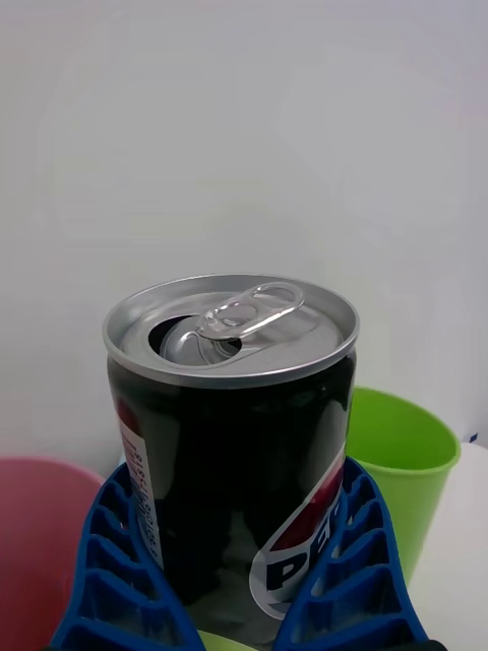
nearer the camera? the spot at pixel (x=343, y=285) or the spot at pixel (x=69, y=564)
Answer in a sentence.
Out of the spot at pixel (x=343, y=285) and the spot at pixel (x=69, y=564), closest to the camera is the spot at pixel (x=69, y=564).
nearer the camera? the spot at pixel (x=59, y=444) or the spot at pixel (x=351, y=152)
Answer in a sentence.
Out of the spot at pixel (x=59, y=444) and the spot at pixel (x=351, y=152), closest to the camera is the spot at pixel (x=59, y=444).
nearer the camera? the spot at pixel (x=16, y=176) or the spot at pixel (x=219, y=67)
Answer in a sentence.
Out of the spot at pixel (x=16, y=176) and the spot at pixel (x=219, y=67), closest to the camera is the spot at pixel (x=16, y=176).
Roughly how far is the spot at pixel (x=81, y=189) from the spot at pixel (x=16, y=176) in the actual scene? Answer in a sentence.
A straight line from the spot at pixel (x=81, y=189) to the spot at pixel (x=16, y=176) would be 0.039 m long.
How much distance separates the camera from the spot at pixel (x=81, y=189)? Answer in a sentence.
In this image, the depth of the spot at pixel (x=81, y=189) is roughly 0.273 m.
how far the spot at pixel (x=351, y=152) from the spot at pixel (x=69, y=564)
Answer in a sentence.
distance from the spot at pixel (x=351, y=152) to the spot at pixel (x=69, y=564) is roughly 0.434 m
In three-dimensional space, how far apart are the spot at pixel (x=59, y=444) and the spot at pixel (x=219, y=67)? Answer in a sentence.
Taking depth into account, the spot at pixel (x=59, y=444) and the spot at pixel (x=219, y=67) are 0.322 m apart.
